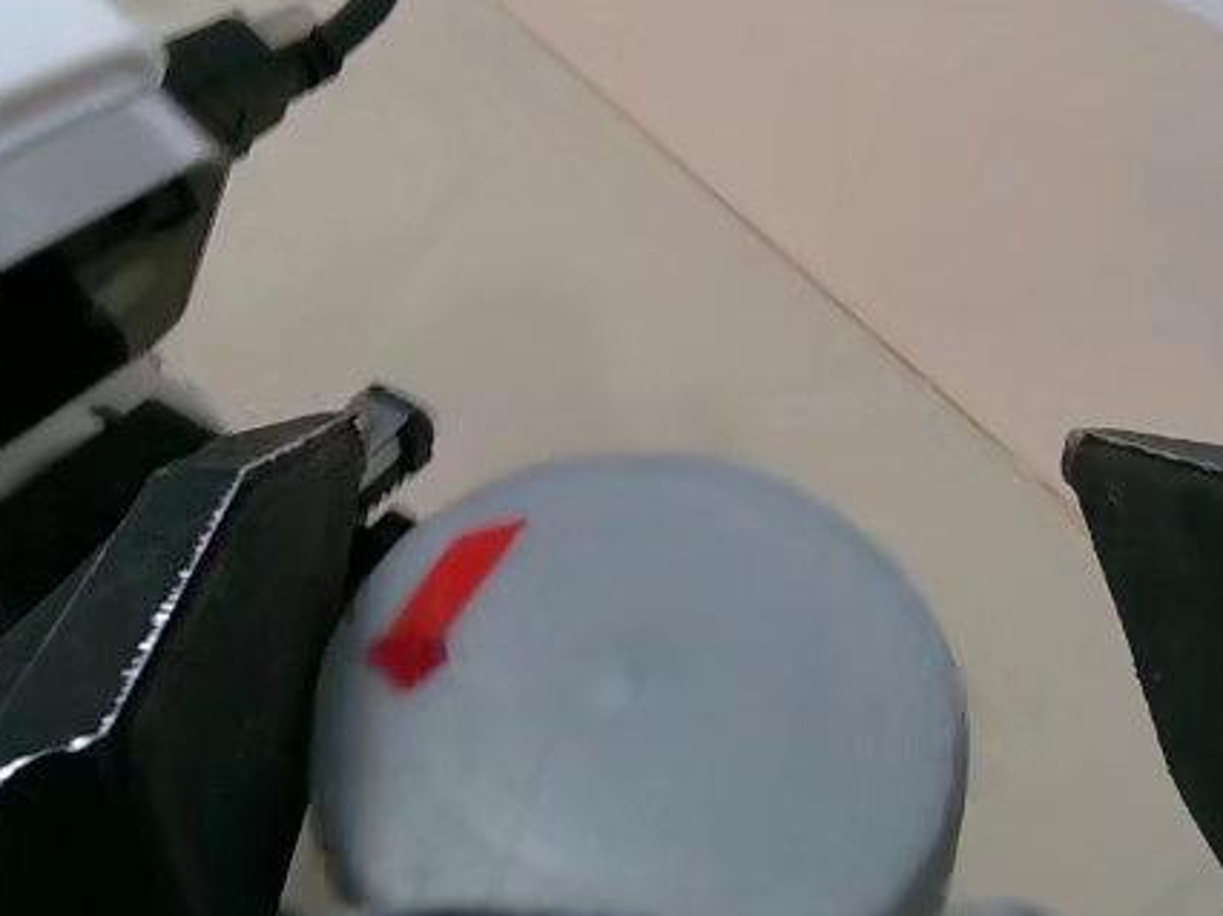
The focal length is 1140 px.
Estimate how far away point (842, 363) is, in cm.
37.1
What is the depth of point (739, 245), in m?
0.421
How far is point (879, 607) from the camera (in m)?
0.088
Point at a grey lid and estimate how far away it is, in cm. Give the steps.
Location: (647, 704)
Opposite edges: (346, 623), (961, 811)
Apparent size = sqrt((961 - 346)^2 + (811 - 623)^2) = 643 px
True size ≈ 4.8 cm
Depth = focal length * true size / apparent size = 1140 * 4.8 / 643 = 8.5 cm
